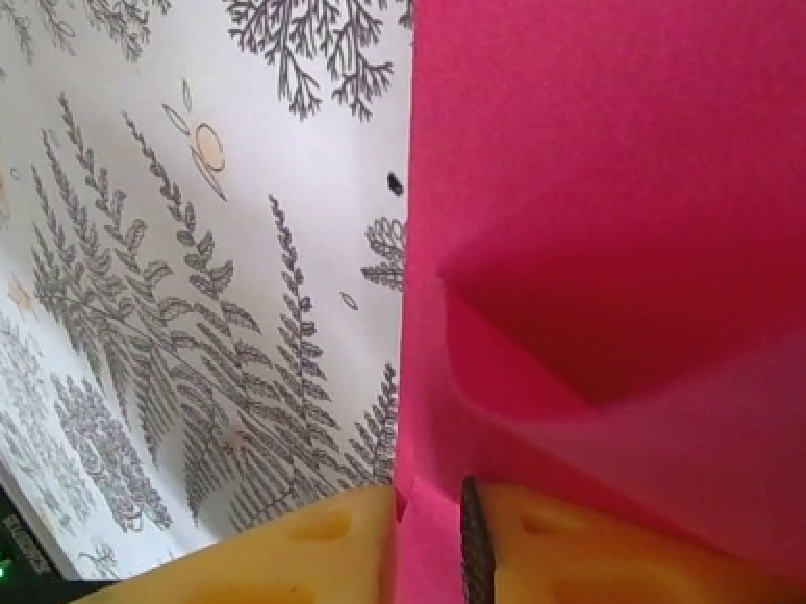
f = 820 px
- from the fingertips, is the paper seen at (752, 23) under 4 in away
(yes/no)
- Yes.
